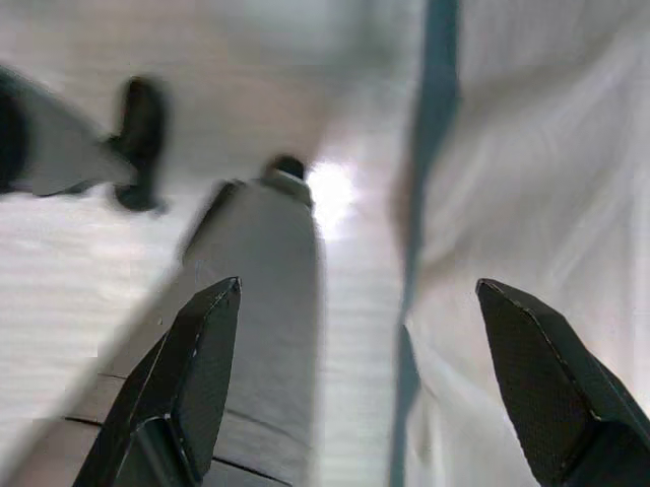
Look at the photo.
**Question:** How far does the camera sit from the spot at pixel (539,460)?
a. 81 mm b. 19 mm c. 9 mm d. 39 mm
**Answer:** a

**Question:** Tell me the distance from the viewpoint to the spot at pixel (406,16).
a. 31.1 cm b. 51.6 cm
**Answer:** b

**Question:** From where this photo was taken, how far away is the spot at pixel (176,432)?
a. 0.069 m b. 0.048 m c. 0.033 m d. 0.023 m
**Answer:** a

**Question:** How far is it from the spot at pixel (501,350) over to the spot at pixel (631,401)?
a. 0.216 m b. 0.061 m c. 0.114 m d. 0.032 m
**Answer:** d

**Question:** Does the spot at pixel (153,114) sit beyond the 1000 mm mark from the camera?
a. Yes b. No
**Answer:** b

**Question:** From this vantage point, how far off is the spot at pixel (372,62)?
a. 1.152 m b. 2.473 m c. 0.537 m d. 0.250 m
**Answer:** c

